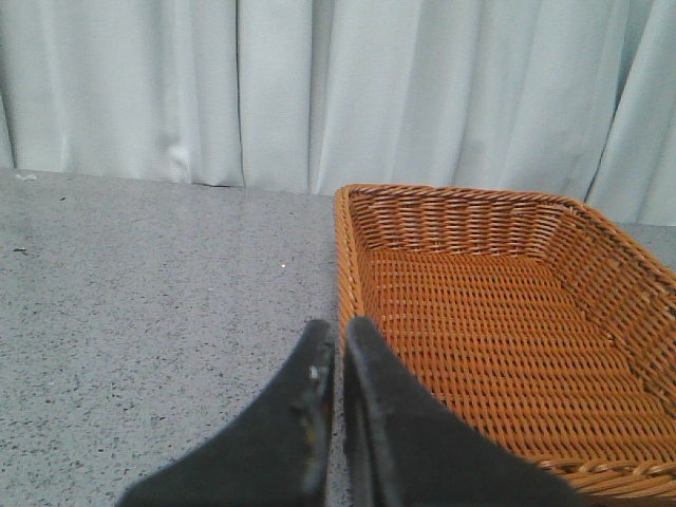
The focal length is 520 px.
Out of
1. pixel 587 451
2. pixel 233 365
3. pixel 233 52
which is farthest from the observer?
pixel 233 52

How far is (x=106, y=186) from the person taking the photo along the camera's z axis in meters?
0.61

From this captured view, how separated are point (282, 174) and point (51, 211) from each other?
0.25m

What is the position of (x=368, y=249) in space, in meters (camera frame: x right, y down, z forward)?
(0.027, 0.016, 0.482)

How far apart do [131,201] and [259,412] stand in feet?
1.81

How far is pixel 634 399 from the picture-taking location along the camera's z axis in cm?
32.6

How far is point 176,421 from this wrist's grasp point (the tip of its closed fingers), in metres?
0.21

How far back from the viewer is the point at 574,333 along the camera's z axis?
388 millimetres

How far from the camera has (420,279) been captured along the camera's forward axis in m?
0.44

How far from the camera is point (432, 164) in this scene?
0.63 m

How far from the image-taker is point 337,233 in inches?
15.20

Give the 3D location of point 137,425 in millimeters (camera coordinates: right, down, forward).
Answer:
(-111, 106, 289)

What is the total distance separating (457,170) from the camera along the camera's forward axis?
2.118 feet

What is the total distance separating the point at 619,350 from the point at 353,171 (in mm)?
355

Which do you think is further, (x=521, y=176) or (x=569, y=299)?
(x=521, y=176)

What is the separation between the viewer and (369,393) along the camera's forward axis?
3.11 inches

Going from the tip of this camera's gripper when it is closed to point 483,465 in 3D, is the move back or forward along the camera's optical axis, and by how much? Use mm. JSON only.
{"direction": "back", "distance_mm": 57}

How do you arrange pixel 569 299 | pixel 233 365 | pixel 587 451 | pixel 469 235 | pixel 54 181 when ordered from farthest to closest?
pixel 54 181 > pixel 469 235 > pixel 569 299 > pixel 233 365 > pixel 587 451

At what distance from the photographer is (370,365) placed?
0.288ft

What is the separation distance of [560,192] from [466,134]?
13.3 cm

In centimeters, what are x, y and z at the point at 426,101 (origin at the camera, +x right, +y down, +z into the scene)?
(10.0, -14.9, 59.5)

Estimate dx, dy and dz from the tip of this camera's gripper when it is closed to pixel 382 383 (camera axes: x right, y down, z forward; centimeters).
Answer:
(0.7, -0.9, -3.4)

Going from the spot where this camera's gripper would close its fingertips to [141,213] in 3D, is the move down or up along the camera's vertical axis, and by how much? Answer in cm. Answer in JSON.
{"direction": "up", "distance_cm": 5.2}

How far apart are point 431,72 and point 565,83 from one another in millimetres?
144

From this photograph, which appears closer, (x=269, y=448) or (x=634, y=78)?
(x=269, y=448)

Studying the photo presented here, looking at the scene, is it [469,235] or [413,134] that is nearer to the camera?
[469,235]

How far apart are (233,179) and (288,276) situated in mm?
222
